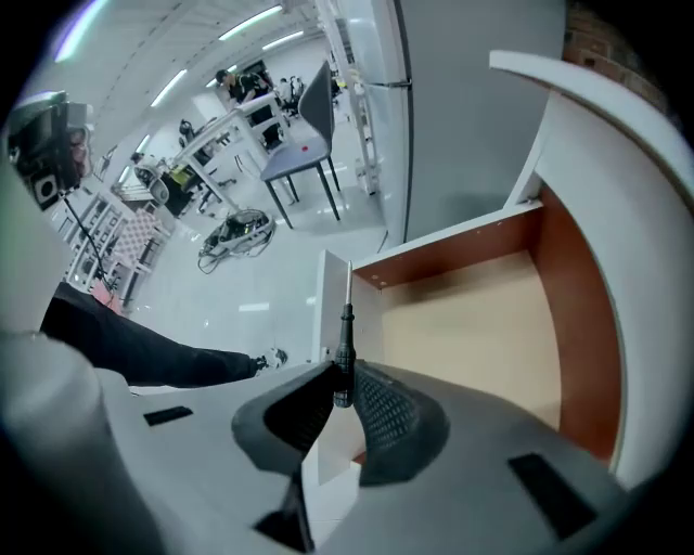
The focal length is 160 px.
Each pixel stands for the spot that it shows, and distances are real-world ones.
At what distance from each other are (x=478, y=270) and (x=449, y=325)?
101 mm

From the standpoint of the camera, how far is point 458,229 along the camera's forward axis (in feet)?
0.56

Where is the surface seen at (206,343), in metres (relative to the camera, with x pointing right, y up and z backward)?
(-0.960, -0.443, -0.879)

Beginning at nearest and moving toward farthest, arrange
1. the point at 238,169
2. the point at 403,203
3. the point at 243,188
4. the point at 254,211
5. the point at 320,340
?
the point at 320,340 < the point at 403,203 < the point at 254,211 < the point at 243,188 < the point at 238,169

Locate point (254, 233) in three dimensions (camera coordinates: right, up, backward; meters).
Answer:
(-0.663, 0.327, -1.067)

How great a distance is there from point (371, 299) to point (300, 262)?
29.05 inches

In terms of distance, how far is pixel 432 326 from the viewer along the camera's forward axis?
239 millimetres

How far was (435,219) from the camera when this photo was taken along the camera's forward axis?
2.041 feet

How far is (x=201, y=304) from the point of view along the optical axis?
1034mm

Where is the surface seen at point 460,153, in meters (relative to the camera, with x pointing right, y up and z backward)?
(0.345, 0.380, -0.361)

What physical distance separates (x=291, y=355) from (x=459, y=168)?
40.38 inches

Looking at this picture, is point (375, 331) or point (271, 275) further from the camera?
point (271, 275)

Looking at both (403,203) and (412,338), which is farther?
(403,203)

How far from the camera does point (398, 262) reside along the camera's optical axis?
236mm

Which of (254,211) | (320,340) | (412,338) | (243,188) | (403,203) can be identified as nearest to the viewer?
(320,340)

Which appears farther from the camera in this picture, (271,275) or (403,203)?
(271,275)

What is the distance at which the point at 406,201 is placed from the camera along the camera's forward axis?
0.54 m

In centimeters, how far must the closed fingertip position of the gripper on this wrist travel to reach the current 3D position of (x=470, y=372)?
21.5

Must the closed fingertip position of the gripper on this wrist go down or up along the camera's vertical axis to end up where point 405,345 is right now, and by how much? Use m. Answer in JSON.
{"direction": "down", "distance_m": 0.059}

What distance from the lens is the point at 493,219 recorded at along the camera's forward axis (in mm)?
144

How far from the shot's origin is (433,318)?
243 mm

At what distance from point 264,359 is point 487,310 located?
0.87 meters

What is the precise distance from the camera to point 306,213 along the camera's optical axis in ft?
3.68

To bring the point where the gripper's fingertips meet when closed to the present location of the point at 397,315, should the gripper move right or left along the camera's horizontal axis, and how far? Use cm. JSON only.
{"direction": "right", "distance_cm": 9.9}

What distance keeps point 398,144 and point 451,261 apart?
370 millimetres

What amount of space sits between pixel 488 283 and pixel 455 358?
12.4cm

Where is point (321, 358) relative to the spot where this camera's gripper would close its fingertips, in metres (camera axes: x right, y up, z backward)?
(-0.021, -0.036, -0.065)
